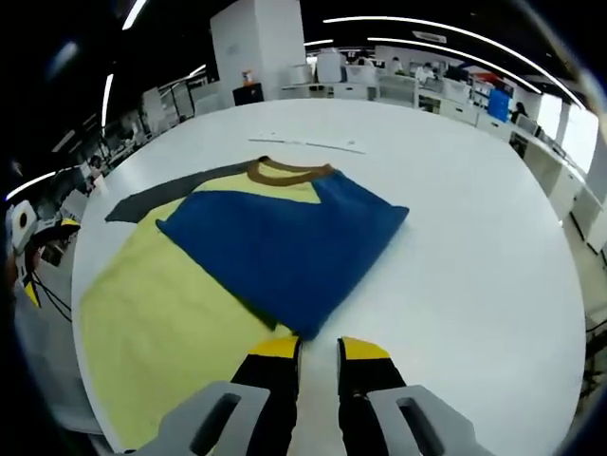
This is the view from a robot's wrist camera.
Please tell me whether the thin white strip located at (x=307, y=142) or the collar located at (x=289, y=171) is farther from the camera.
the thin white strip
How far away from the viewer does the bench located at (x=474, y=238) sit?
roughly 6.6 in
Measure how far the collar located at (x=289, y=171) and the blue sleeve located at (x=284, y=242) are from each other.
roughly 5.6 in
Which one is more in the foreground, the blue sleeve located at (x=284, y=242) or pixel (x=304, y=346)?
pixel (x=304, y=346)
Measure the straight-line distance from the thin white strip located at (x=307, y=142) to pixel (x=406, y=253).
roughly 11.6 in
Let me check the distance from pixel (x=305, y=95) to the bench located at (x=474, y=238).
roughly 114.8 in
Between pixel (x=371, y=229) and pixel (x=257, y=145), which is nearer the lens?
pixel (x=371, y=229)
